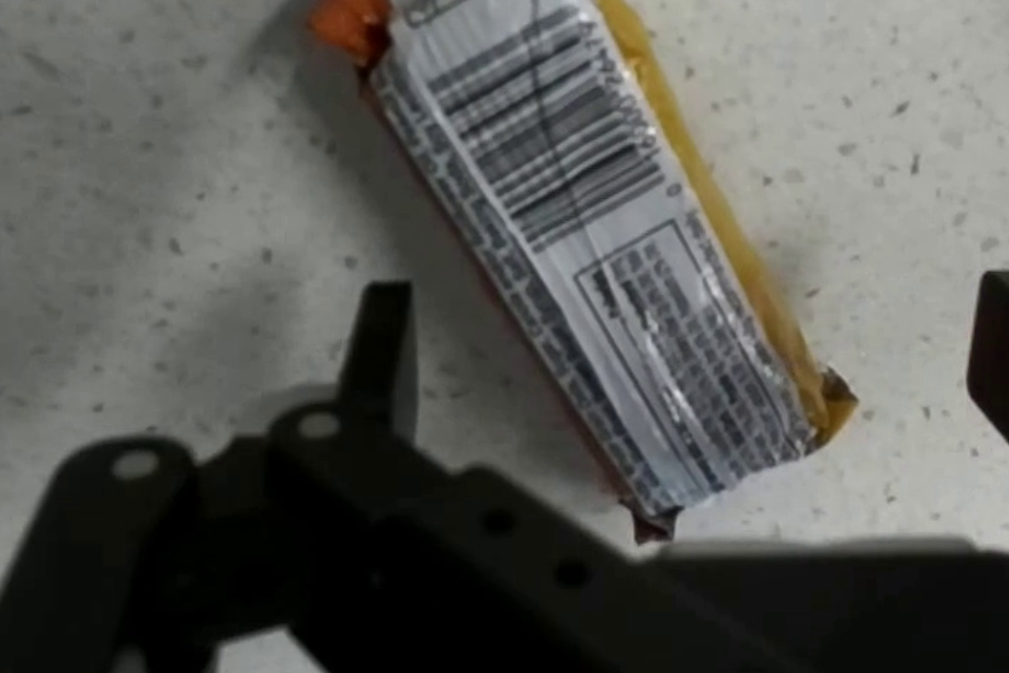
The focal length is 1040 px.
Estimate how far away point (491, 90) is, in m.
0.156
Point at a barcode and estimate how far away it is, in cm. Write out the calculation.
Pixel: (555, 137)
Edge pixels: (503, 40), (599, 216)
Size in pixels = √((599 − 503)² + (216 − 40)²) = 200 px
Real size ≈ 3.2 cm
Distance from the camera = focal length × real size ÷ size in pixels = 1040 × 3.2 ÷ 200 = 16.6 cm
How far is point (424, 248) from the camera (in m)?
0.195
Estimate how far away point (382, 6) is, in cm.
16.2
